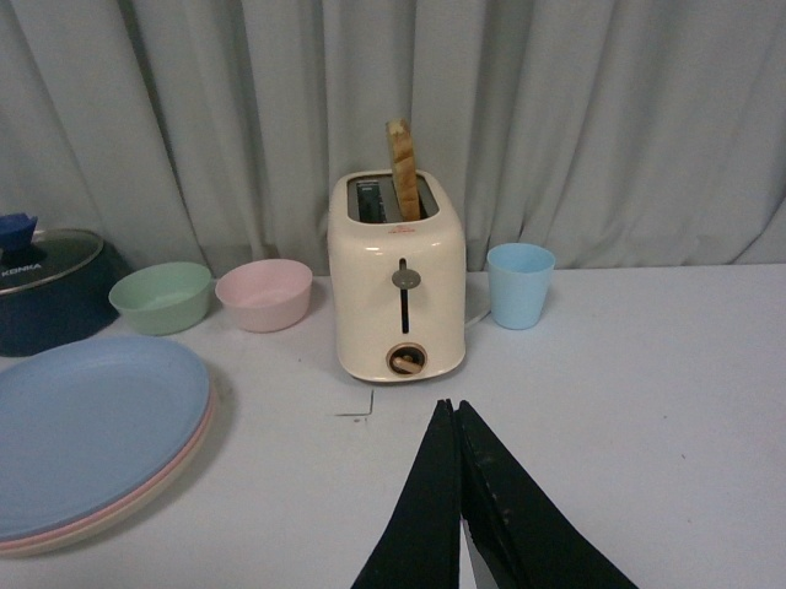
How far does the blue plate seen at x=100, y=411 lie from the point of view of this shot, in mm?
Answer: Around 467 mm
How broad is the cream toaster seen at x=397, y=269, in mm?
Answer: Around 121 mm
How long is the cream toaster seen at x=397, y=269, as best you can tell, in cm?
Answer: Around 18.8 cm
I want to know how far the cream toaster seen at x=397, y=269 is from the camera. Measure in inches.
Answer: Around 16.7 in
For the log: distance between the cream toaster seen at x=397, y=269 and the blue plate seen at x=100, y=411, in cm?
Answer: Around 31.9 cm
